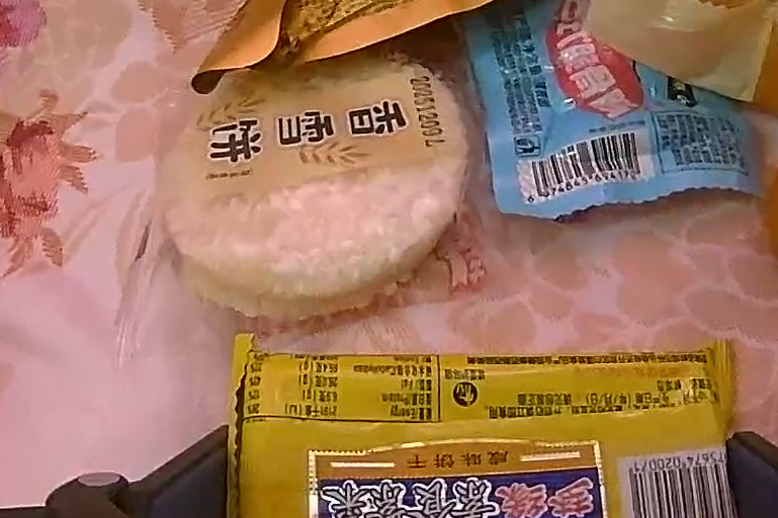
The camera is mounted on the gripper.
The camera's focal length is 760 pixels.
If the yellow biscuit packet at (482, 475) were pushed sideways until it fit snugly against the round rice cracker, which way would it travel in the photo, right or left? left
In standard image coordinates, where y grows downward, which of the blue sachet at (593, 110) or the yellow biscuit packet at (482, 475) has the larger y value? the yellow biscuit packet
From the camera's view, which of right or left makes the statement 'the blue sachet at (593, 110) lies to the ___ of the round rice cracker' true? right
If the image is revealed gradually from the bottom up, which of the round rice cracker or the blue sachet at (593, 110) appears first? the round rice cracker
